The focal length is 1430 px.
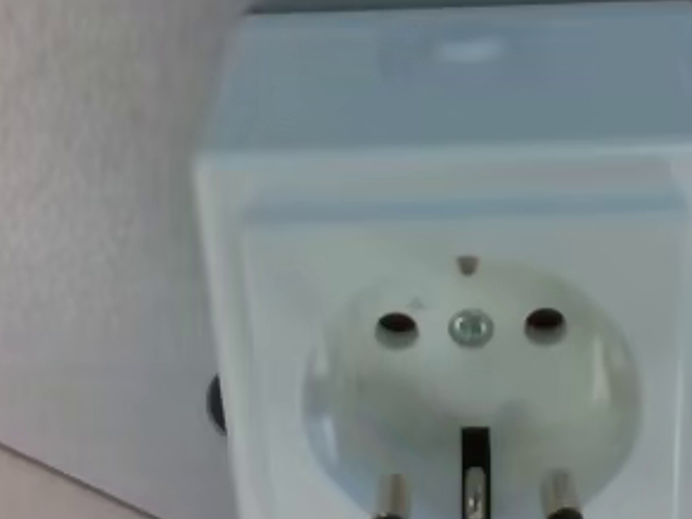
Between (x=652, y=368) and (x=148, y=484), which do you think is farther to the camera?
(x=148, y=484)

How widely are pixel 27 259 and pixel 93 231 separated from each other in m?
0.01

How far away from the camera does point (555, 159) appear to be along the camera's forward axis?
157 mm

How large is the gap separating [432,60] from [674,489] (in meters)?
0.06

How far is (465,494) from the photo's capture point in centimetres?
18.2

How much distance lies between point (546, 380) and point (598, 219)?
33 mm

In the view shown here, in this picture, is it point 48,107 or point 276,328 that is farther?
point 48,107

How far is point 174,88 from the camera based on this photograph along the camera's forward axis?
0.21 meters

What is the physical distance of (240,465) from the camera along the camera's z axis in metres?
0.18

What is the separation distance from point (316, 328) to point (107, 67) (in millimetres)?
59

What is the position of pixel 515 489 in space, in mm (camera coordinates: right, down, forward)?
(21, 28, 184)

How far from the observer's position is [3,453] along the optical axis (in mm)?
239

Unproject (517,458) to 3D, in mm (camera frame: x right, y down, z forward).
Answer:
(21, 24, 186)

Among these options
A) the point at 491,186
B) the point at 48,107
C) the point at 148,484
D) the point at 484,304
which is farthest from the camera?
the point at 148,484

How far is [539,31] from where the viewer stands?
187 mm

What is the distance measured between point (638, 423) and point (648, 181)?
0.095 ft

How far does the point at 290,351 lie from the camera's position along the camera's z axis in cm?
16.8

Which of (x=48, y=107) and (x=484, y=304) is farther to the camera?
(x=48, y=107)

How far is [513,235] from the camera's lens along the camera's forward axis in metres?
0.16

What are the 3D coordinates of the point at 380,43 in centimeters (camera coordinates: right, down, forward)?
(0.4, -2.6, 18.7)

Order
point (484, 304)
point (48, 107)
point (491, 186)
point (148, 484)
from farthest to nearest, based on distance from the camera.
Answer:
point (148, 484) > point (48, 107) > point (484, 304) > point (491, 186)

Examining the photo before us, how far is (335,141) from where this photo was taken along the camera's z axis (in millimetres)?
162
